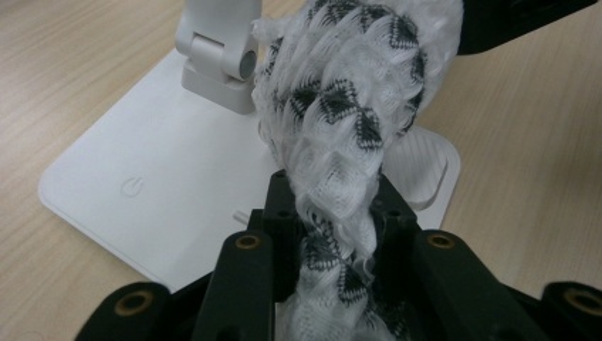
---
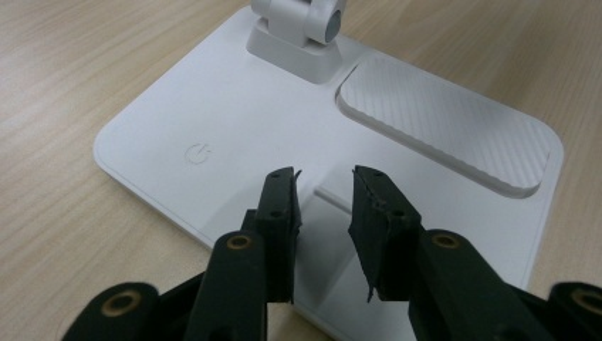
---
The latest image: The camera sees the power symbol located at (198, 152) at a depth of 12.5 centimeters.
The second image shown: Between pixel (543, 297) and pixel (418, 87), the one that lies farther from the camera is pixel (418, 87).
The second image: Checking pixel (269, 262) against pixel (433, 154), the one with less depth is pixel (269, 262).
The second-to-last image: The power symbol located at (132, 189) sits 13.8 centimeters from the camera.
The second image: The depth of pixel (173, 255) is 11.7 centimeters.
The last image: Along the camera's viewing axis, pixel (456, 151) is 12.0 centimeters out.
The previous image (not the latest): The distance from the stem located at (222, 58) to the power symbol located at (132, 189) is 7.2 centimeters.
